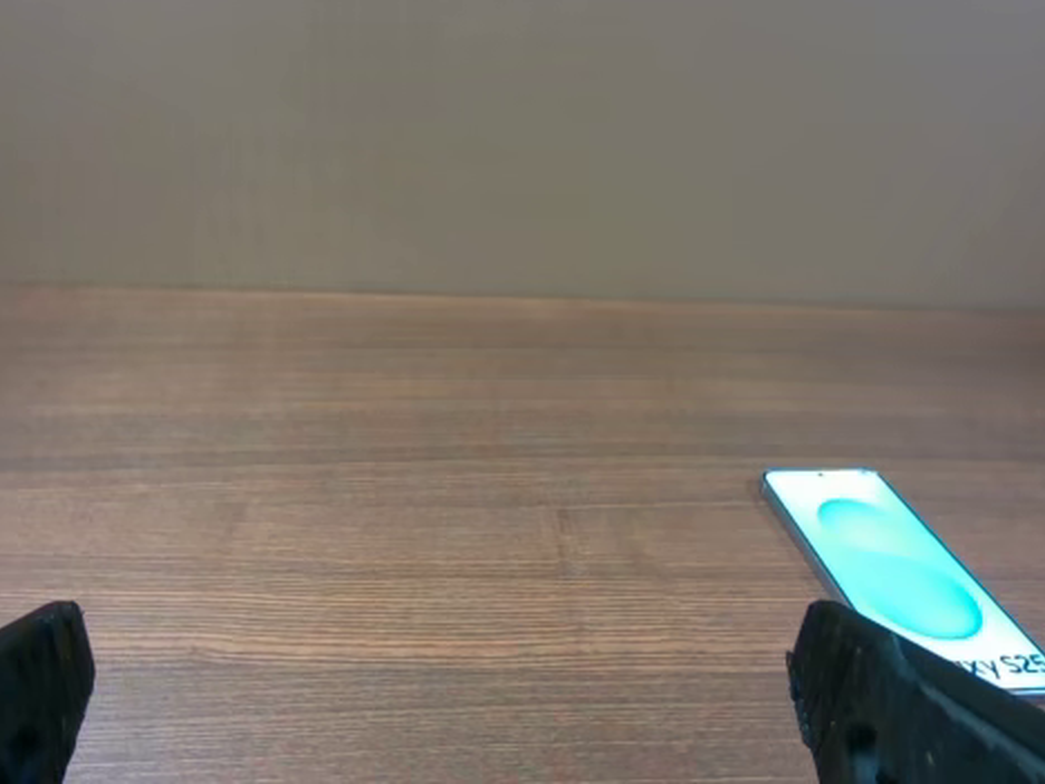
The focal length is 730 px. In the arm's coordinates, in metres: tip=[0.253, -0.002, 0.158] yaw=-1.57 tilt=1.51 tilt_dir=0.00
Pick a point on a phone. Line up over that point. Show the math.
Phone: at (885, 563)
Spot straight below the gripper: below the image
Offset right in the image ≈ 0.224 m
Offset up in the image ≈ 0.200 m
Image right, in the arm's axes = (cos(yaw), sin(yaw)) = (cos(-1.57), sin(-1.57)) = (0.001, -1.000)
Image up, in the arm's axes = (-sin(yaw), cos(yaw)) = (1.000, 0.001)
Move = offset right × image right + offset up × image up = 0.224 × (0.001, -1.000) + 0.200 × (1.000, 0.001) = (0.200, -0.224) m
Goal = tip + move = (0.253, -0.002) + (0.200, -0.224) = (0.453, -0.226) m
Length of the move = √(0.200² + (-0.224)²) = 0.300 m
Lined up before moving (within 0.02 m)? 0.300 ≥ 0.02, so no
